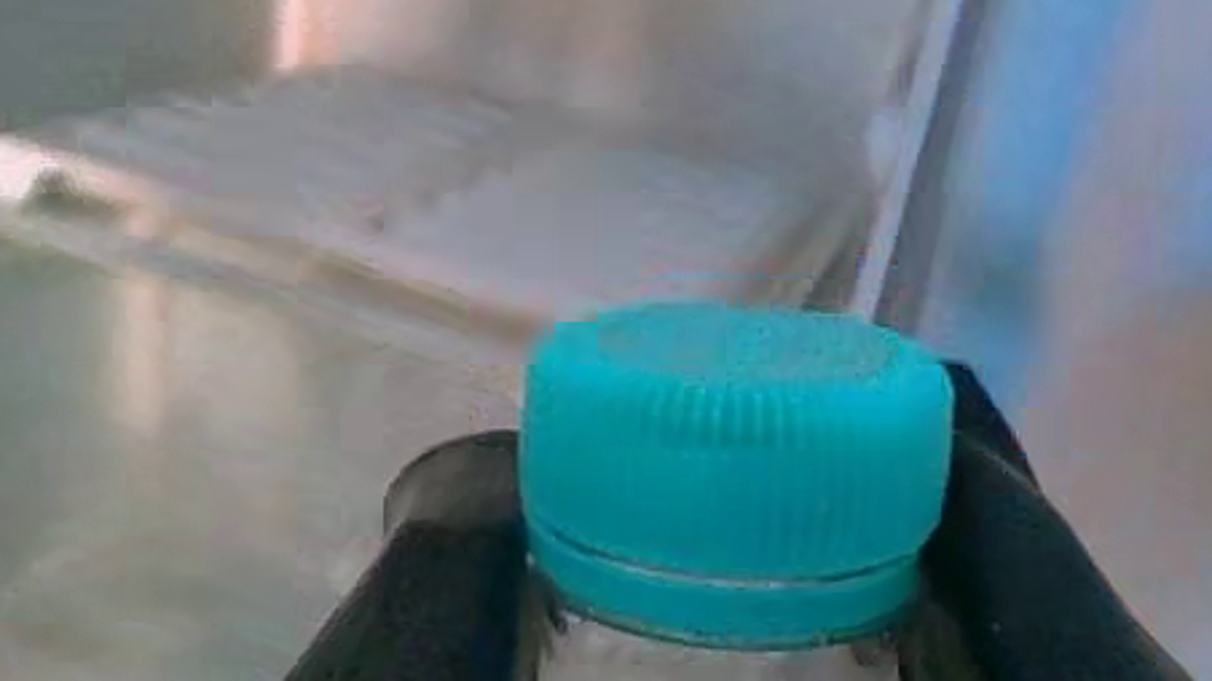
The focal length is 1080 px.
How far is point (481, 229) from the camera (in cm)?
33.5
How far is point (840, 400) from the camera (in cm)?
6.8
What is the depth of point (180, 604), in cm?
44.1
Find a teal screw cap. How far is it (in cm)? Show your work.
Position in the image: (728, 572)
Edge pixels: (522, 460), (944, 494)
Size in the image = sqrt((944 - 522)^2 + (494 - 460)^2) = 423 px
Actual size: about 2.9 cm
Depth = focal length * actual size / size in the image = 1080 * 2.9 / 423 = 7.4 cm
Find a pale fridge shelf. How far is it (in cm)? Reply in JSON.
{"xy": [371, 194], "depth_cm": 34.1}
